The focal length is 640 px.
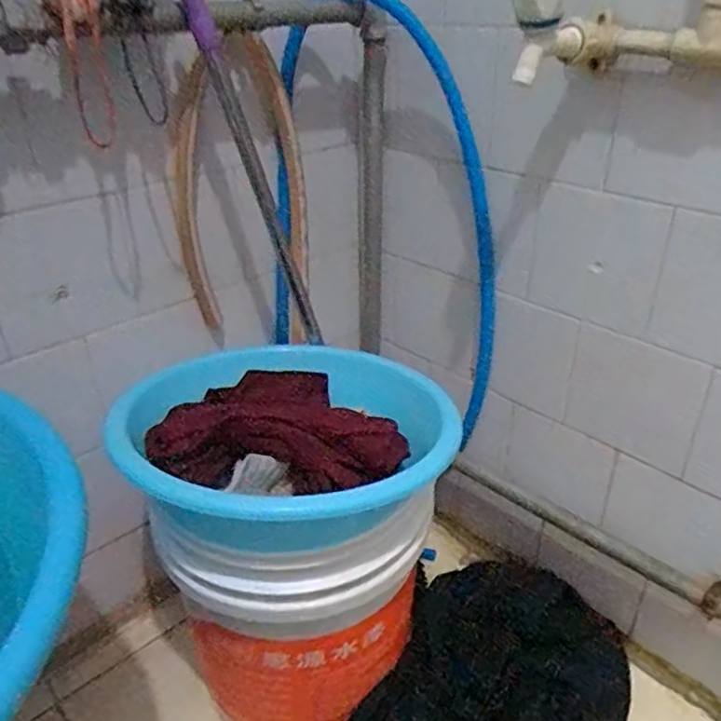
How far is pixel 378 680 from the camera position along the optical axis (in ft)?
2.386

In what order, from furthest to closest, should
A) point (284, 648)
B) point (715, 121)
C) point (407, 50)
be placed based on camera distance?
1. point (407, 50)
2. point (284, 648)
3. point (715, 121)

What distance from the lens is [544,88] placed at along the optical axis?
66.6 cm

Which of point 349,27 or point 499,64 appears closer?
point 499,64

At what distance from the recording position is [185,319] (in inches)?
31.73

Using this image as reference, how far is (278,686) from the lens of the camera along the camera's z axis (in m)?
0.684

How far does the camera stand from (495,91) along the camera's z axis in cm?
70.5

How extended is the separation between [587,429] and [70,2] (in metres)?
0.695

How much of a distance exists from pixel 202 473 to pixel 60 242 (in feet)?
0.905

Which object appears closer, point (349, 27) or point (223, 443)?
point (223, 443)

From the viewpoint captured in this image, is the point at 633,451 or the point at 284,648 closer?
the point at 284,648

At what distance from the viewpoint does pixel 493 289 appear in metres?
0.807

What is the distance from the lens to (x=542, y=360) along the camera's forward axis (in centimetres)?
80.4

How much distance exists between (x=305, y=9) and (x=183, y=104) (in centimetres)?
19.5

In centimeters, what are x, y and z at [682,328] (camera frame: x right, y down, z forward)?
(33.0, -3.3, 65.4)

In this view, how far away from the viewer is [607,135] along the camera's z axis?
64.6cm

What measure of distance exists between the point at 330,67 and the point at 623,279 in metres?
0.441

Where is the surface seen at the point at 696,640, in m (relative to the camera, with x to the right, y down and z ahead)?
(0.428, 0.356, 0.812)

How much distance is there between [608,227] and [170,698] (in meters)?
0.798

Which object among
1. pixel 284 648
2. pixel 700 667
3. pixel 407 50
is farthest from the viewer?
pixel 700 667

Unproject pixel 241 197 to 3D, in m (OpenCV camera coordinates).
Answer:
(-0.149, -0.203, 0.797)

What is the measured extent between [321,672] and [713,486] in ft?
1.524

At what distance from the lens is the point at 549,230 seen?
0.722 metres
